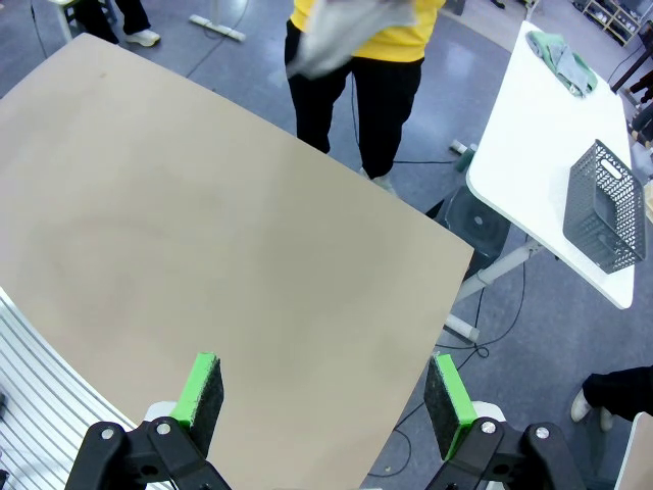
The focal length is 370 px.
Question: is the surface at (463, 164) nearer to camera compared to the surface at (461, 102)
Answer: Yes

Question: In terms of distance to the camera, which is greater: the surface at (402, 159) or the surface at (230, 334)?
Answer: The surface at (402, 159)

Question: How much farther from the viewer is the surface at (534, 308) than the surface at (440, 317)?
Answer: 1.07 m

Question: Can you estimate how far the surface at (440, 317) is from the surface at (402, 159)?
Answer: 1.42 m

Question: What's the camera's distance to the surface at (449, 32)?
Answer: 2.58 m

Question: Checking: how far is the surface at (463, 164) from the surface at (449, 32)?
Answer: 1.53 m

